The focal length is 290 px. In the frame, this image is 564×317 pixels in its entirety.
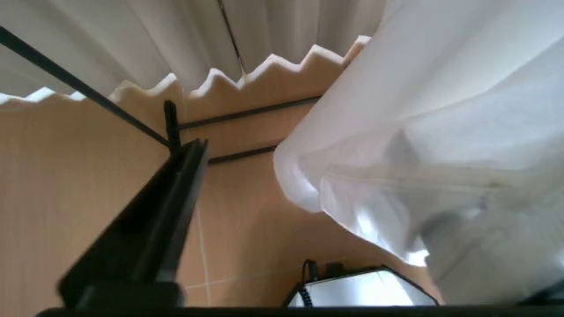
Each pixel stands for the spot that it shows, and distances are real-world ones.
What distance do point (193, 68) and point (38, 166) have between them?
2.539ft

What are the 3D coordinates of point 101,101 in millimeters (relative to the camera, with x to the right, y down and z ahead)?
(-427, -136, 682)

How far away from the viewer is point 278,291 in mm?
991

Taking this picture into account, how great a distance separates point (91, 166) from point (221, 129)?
1.817 ft

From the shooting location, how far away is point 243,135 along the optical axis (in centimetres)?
116.3

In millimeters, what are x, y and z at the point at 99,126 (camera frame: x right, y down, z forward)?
(-769, -137, 1211)

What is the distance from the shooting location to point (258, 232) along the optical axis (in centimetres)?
106.3

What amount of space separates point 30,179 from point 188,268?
77.0cm

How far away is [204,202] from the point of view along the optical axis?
1.097 meters

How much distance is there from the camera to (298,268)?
101.5cm

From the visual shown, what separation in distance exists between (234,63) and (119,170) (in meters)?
0.630

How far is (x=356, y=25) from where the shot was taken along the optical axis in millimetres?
1057

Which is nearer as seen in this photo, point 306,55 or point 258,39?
point 258,39

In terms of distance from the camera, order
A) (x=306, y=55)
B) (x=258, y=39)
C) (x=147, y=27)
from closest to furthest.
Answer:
(x=147, y=27)
(x=258, y=39)
(x=306, y=55)

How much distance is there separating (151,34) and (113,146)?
0.550 m

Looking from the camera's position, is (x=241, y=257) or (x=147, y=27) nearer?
(x=147, y=27)

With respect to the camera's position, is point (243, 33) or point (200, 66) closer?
point (243, 33)

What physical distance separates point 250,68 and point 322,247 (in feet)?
2.429

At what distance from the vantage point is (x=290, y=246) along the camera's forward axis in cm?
104.1

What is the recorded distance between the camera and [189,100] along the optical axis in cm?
121.0

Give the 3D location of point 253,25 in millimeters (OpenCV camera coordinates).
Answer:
(-91, -438, 944)

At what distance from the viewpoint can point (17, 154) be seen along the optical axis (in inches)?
47.21

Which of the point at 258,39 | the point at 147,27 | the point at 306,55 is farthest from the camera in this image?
the point at 306,55
